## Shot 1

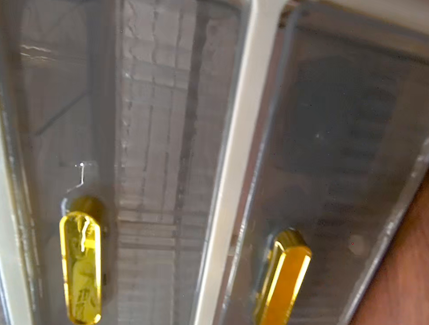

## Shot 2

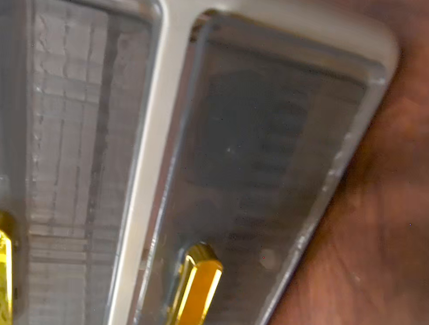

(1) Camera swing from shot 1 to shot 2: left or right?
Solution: Right
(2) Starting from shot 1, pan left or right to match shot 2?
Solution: Right
